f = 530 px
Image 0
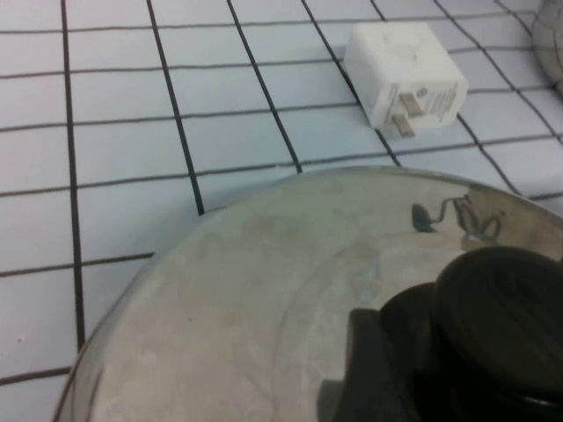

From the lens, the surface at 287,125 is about 24.9 centimetres away.
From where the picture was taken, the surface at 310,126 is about 25.1 centimetres away.
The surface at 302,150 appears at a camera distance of 23.9 centimetres.
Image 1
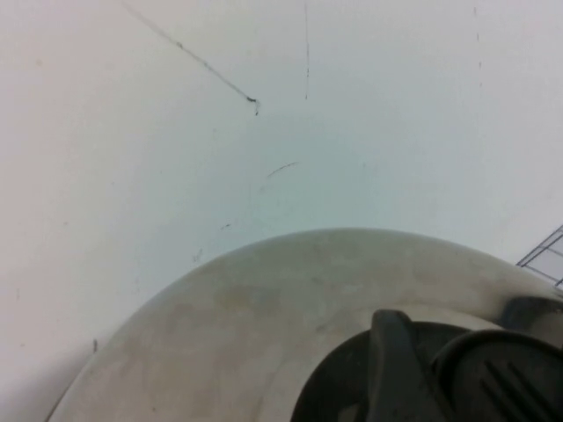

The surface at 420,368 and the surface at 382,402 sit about 1.3 centimetres from each other.
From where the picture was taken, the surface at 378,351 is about 9.5 centimetres away.
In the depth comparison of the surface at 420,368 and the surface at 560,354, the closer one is the surface at 420,368.
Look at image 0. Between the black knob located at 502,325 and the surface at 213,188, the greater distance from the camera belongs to the surface at 213,188.
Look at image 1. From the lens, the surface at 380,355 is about 9.1 centimetres away.
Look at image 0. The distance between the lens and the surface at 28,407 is 14.8 centimetres.
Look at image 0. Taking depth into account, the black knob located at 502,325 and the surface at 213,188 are 14.3 centimetres apart.
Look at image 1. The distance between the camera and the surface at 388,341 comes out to 9.6 centimetres.
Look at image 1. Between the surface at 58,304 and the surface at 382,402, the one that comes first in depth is the surface at 382,402.
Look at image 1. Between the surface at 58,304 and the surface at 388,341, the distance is 18.9 centimetres.
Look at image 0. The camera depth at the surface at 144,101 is 24.7 centimetres.
